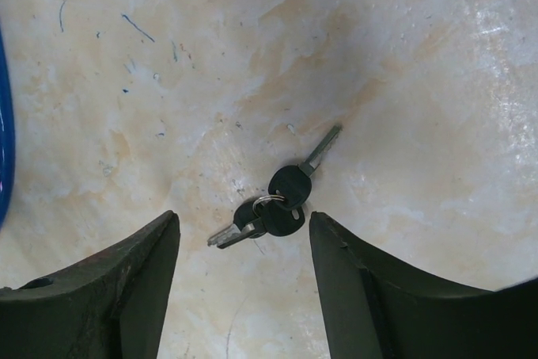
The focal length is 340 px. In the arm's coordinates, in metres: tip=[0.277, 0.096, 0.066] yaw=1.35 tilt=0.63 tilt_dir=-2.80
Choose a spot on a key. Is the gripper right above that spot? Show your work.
Key: at (290, 185)
Where the gripper would land: (277, 182)
Offset right in the image ≈ 0.008 m
Offset up in the image ≈ 0.000 m
Image right, in the arm's axes = (cos(yaw), sin(yaw)) = (cos(1.35), sin(1.35)) = (0.219, 0.976)
Image up, in the arm's axes = (-sin(yaw), cos(yaw)) = (-0.976, 0.219)
Move = offset right × image right + offset up × image up = 0.008 × (0.219, 0.976) + 0.000 × (-0.976, 0.219) = (0.002, 0.008) m
New position = tip + move = (0.277, 0.096) + (0.002, 0.008) = (0.279, 0.104) m
Distance to move = √(0.002² + 0.008²) = 0.008 m
Lined up (within 0.02 m)? 0.008 < 0.02, so yes
